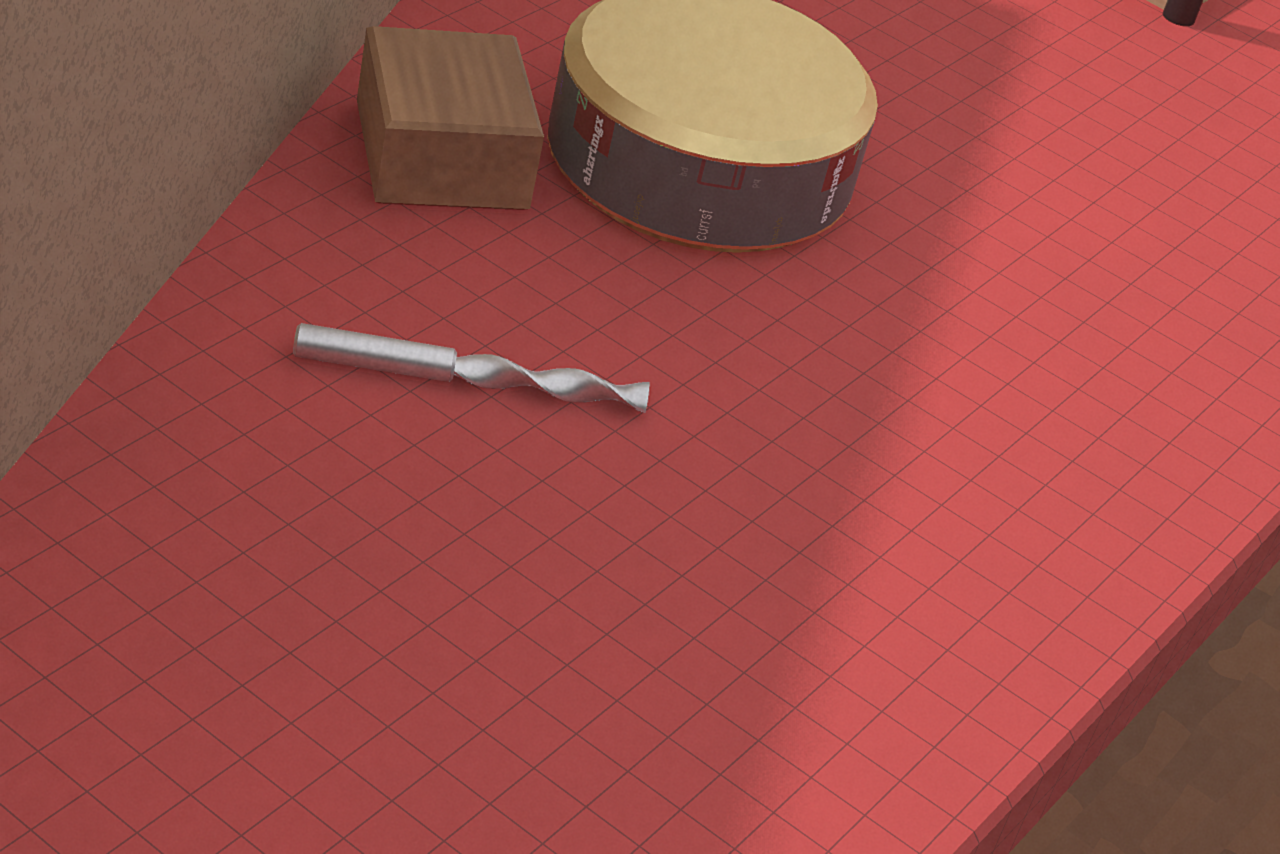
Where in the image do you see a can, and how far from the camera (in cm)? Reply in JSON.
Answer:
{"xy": [711, 120], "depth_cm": 59.7}

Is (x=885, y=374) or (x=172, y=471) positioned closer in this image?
(x=172, y=471)

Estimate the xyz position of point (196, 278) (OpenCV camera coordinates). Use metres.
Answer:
(-0.107, -0.036, 0.565)

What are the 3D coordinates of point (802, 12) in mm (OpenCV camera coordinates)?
(50, -127, 722)

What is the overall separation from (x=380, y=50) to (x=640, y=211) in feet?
0.262

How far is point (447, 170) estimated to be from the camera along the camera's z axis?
0.598 metres

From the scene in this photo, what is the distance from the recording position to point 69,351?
0.514m

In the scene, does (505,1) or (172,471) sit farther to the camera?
(505,1)

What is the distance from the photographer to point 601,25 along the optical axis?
0.623 metres

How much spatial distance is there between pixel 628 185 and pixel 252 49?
0.102 m

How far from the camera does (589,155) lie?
0.609 meters

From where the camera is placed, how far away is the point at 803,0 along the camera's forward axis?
728 millimetres

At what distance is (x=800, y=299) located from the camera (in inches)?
23.85

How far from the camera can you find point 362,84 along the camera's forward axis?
625 mm

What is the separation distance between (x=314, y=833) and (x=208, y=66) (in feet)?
0.626

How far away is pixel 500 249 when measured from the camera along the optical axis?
0.598 metres

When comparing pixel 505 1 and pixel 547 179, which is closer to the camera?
pixel 547 179

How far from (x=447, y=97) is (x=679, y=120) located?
0.196 feet
